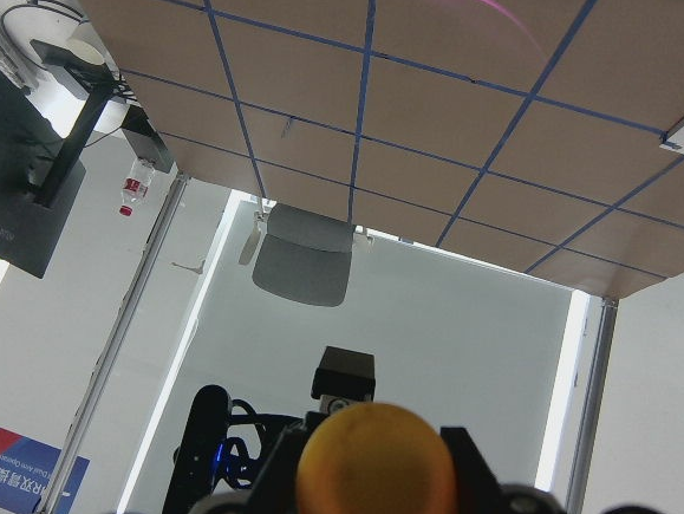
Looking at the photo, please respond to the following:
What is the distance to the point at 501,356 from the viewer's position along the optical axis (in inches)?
97.00

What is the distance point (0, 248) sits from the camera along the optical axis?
46.22 inches

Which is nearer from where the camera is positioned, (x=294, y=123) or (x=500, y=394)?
(x=294, y=123)

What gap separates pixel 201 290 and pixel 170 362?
0.355m

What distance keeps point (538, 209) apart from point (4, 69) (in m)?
1.253

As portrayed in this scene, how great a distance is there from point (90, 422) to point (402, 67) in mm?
1088

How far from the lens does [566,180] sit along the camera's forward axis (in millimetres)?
959

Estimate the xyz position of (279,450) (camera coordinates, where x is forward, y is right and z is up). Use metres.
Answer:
(0.139, -0.016, -0.049)

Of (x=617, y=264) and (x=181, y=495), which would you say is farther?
(x=617, y=264)

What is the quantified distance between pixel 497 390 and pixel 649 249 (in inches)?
57.38

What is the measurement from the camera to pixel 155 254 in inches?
55.25

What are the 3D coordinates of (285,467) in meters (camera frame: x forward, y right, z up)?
(0.132, -0.014, -0.051)

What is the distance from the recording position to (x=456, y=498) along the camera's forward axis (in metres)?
0.121

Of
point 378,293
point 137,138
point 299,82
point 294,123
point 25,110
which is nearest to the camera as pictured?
point 299,82

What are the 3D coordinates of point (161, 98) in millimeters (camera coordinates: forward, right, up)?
(1109, -366, 321)

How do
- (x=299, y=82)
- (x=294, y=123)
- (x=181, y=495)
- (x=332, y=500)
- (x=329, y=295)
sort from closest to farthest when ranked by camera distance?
(x=332, y=500) < (x=181, y=495) < (x=299, y=82) < (x=294, y=123) < (x=329, y=295)

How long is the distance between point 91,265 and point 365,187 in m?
1.878

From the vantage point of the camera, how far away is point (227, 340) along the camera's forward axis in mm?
2507

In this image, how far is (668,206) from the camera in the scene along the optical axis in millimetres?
942

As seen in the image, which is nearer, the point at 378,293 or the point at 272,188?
the point at 272,188

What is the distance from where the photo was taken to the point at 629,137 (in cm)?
80.1

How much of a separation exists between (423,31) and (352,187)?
0.554 m

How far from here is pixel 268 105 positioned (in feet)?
3.333
